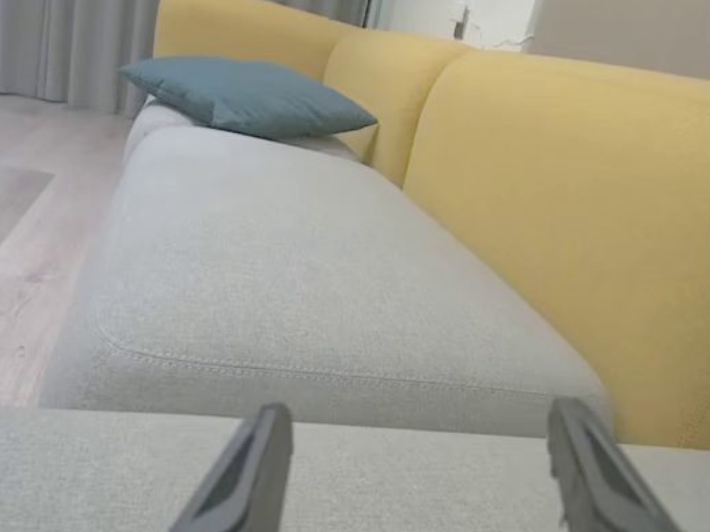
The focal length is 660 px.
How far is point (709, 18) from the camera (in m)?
1.157
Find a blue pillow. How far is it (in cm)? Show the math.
Location: (261, 99)
Edge pixels: (122, 71), (375, 121)
Apparent span = √((375 − 122)² + (121 − 71)²) = 258 px
Physical span ≈ 64.8 cm
Depth = focal length × physical span / apparent span = 660 × 64.8 / 258 = 165.8 cm
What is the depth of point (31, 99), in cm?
313.8
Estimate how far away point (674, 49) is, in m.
1.237
